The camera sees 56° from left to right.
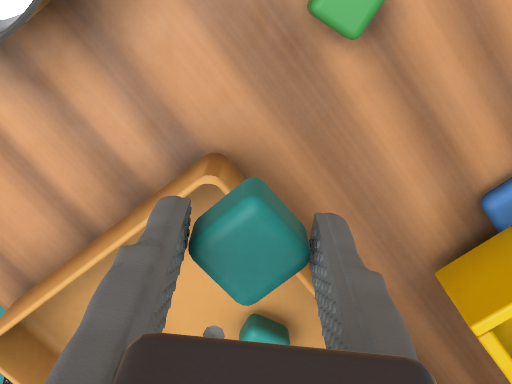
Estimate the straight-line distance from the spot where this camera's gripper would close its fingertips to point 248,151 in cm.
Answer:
11.9

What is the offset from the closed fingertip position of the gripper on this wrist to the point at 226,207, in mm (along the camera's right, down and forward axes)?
(-7, -7, -21)

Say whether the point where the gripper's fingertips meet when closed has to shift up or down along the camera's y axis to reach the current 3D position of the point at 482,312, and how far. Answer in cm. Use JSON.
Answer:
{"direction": "down", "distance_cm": 4.9}

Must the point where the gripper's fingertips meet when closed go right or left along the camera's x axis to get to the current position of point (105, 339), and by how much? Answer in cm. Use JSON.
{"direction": "left", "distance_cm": 2.7}

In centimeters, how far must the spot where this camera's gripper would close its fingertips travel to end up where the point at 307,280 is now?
10.6

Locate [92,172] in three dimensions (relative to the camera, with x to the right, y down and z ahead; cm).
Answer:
(-9.7, -1.2, 28.7)

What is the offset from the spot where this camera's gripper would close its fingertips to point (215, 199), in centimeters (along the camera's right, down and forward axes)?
(-2.2, -0.8, 11.9)

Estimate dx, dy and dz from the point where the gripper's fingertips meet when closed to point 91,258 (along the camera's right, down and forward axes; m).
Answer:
(-0.086, 0.023, 0.090)

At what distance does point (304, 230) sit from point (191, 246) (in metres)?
0.037

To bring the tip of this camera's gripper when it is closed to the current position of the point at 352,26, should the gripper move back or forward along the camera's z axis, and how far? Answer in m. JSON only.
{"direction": "forward", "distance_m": 0.066}

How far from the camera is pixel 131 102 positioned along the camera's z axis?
0.891ft

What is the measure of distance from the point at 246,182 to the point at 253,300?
0.037m

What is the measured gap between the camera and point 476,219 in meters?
0.299

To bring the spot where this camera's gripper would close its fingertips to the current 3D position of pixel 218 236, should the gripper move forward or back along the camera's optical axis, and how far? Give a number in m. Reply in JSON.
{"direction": "back", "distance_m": 0.025}

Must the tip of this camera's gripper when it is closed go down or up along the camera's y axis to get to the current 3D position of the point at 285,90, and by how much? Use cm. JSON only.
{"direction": "up", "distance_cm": 6.8}

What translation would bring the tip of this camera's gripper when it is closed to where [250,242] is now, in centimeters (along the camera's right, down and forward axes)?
(0.0, 0.3, -2.5)

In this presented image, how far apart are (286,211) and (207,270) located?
0.031m

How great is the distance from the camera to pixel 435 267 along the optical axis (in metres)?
0.311

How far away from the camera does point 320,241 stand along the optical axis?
5.87 inches

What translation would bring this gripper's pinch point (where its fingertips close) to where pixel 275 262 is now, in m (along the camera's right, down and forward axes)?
(0.008, 0.009, -0.022)
